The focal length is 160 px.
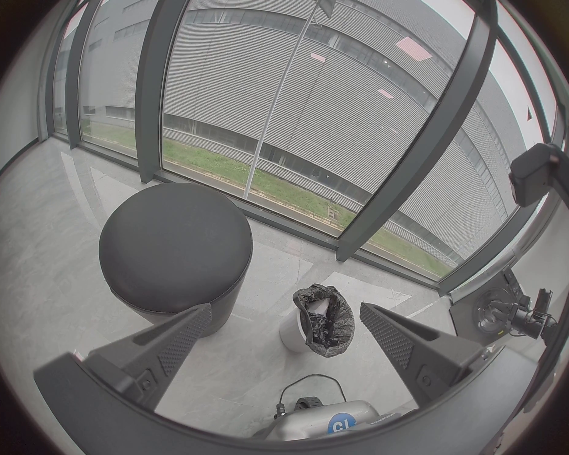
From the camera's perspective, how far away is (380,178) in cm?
78.1

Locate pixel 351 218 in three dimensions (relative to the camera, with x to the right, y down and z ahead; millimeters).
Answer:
(440, -62, 988)

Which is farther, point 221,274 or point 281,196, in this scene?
point 281,196

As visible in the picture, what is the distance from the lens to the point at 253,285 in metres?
0.706

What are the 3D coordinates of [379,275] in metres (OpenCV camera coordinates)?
(0.730, 0.367, 1.076)

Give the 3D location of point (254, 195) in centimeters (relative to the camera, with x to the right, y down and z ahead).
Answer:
(-19.3, -20.7, 99.5)

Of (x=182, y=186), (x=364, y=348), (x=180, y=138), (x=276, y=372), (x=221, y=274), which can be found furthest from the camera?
(x=180, y=138)

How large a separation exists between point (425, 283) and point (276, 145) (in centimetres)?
176.1

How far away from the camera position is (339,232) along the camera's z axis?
1.074 meters

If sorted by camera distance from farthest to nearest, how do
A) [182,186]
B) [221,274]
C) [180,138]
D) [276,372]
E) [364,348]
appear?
1. [180,138]
2. [364,348]
3. [276,372]
4. [182,186]
5. [221,274]

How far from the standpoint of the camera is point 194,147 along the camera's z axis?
842 millimetres

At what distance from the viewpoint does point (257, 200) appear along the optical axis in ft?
3.297

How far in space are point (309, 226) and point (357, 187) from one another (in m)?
0.403

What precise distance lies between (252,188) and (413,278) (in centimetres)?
155.2

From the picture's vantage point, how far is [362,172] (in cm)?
81.3

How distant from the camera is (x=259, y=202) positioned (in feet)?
3.318

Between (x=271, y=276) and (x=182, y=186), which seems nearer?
(x=182, y=186)

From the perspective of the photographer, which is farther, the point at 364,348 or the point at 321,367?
the point at 364,348

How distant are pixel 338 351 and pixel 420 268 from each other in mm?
1395

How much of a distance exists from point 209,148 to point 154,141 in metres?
0.370

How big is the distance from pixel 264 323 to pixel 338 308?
1.021ft

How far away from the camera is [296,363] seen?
526 mm

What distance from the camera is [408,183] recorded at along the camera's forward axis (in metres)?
0.610
